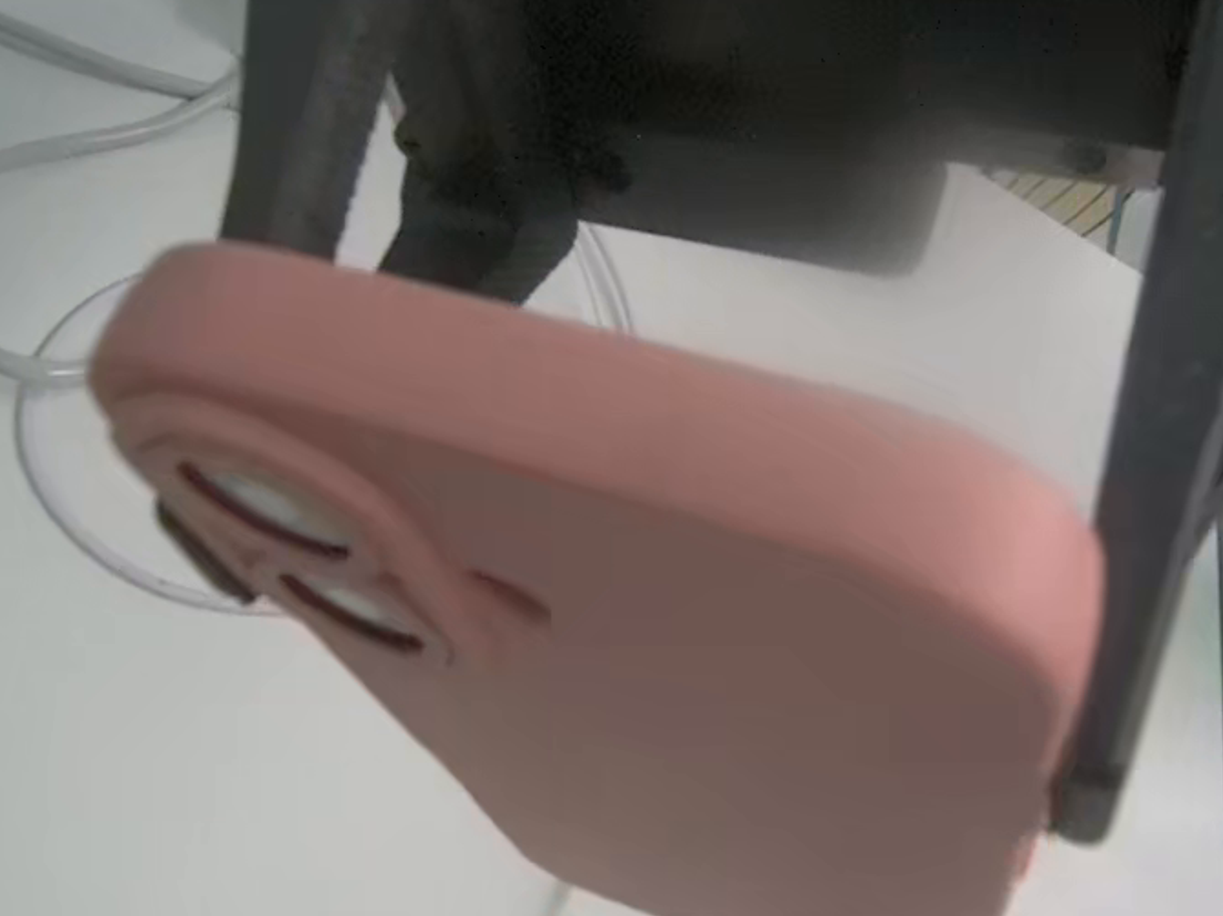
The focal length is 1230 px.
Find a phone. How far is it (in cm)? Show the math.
Location: (709, 599)
Endpoints: (102, 412), (1056, 765)
Size in pixels = √((1056 − 102)² + (765 − 412)²) = 1017 px
True size ≈ 6.9 cm
Depth = focal length × true size / size in pixels = 1230 × 6.9 / 1017 = 8.3 cm
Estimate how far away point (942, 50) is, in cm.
14.0
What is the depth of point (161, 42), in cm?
52.3
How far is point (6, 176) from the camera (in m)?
0.447
